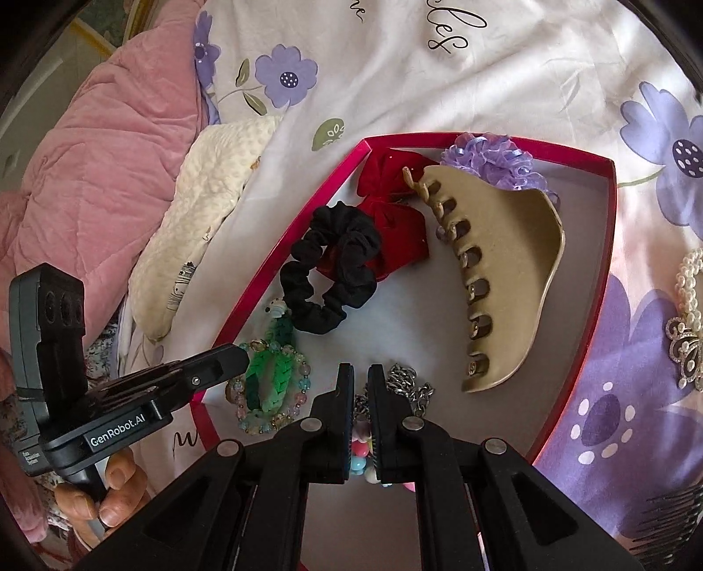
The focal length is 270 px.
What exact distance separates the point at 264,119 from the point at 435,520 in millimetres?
556

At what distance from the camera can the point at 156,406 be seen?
0.308 feet

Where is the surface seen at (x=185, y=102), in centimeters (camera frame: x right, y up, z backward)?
(-38.2, 44.4, -38.5)

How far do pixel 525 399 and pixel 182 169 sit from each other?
660 millimetres

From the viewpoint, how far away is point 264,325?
204 millimetres

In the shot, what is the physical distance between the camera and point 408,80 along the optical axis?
0.729 feet

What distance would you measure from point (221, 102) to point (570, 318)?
27.02 inches

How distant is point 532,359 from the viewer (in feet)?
0.337

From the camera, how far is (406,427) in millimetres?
77

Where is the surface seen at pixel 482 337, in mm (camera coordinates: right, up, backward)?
(50, -14, -99)

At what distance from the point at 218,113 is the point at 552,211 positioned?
67.5 cm

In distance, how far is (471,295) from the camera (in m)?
0.105

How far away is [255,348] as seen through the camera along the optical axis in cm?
18.4

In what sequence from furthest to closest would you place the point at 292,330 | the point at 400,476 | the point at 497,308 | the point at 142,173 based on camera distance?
the point at 142,173 → the point at 292,330 → the point at 497,308 → the point at 400,476

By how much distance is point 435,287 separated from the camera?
0.489 feet

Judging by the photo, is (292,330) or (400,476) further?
(292,330)

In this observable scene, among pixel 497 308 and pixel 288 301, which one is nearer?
pixel 497 308

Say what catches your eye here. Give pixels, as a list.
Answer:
- red-rimmed tray [608, 247]
